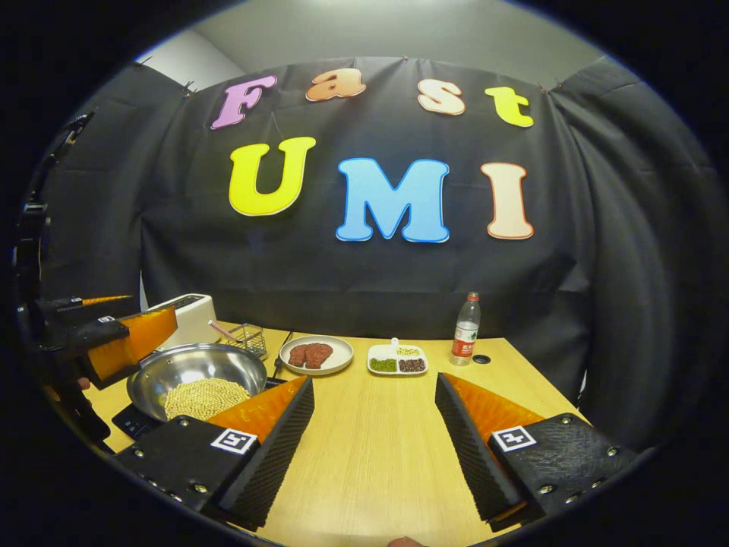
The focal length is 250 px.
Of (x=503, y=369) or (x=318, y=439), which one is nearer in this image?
(x=318, y=439)

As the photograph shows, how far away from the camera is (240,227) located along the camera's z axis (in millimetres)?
775

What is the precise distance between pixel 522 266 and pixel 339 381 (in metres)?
0.688

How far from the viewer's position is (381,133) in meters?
0.703

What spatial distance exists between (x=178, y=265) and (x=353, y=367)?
84.6 cm

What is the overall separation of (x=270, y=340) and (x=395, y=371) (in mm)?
426

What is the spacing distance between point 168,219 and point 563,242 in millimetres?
1550

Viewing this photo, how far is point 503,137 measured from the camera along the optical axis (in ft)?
2.143

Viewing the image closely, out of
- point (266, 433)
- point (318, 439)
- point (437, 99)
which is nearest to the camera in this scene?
point (266, 433)

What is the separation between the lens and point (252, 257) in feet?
2.599

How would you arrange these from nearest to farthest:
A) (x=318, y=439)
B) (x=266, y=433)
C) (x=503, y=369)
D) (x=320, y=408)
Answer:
(x=266, y=433) → (x=318, y=439) → (x=320, y=408) → (x=503, y=369)

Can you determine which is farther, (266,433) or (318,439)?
(318,439)

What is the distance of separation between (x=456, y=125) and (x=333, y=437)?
1.061 m

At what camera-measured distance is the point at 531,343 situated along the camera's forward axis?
0.699 metres

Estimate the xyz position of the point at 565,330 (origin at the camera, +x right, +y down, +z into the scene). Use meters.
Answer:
(0.713, 0.227, 0.629)

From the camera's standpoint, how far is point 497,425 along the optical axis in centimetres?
7.4

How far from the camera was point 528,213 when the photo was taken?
66.8cm

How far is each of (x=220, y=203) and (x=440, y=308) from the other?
892 millimetres

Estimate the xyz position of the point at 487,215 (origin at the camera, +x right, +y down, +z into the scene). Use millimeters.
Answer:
(393, -215, 697)

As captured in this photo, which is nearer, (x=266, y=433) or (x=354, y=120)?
(x=266, y=433)

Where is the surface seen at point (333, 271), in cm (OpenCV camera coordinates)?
(-9.9, -0.7, 78.4)

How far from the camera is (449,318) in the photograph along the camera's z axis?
762 mm

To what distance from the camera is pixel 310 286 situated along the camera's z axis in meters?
0.799
